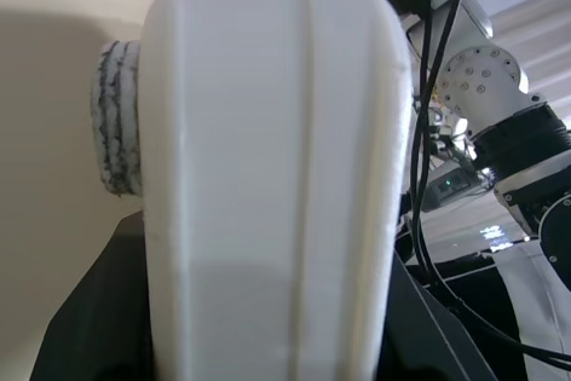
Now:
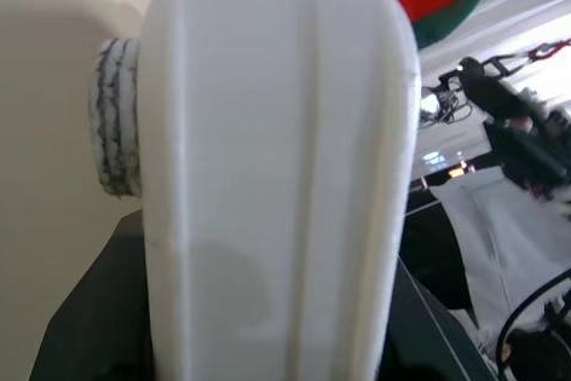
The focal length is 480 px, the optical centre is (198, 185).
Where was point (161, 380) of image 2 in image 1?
on the gripper
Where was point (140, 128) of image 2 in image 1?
on the gripper
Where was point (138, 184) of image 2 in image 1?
on the gripper
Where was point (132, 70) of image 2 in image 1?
on the gripper
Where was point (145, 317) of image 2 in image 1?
on the gripper
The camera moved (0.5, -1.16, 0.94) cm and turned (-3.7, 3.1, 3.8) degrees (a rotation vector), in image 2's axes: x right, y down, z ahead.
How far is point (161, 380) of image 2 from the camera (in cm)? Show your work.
Same point in image 1: it moves with the camera, so can't triangulate
Depth by eye ≈ 6.0 cm
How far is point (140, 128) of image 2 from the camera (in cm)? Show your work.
Same point in image 1: it moves with the camera, so can't triangulate
Depth by eye ≈ 5.9 cm
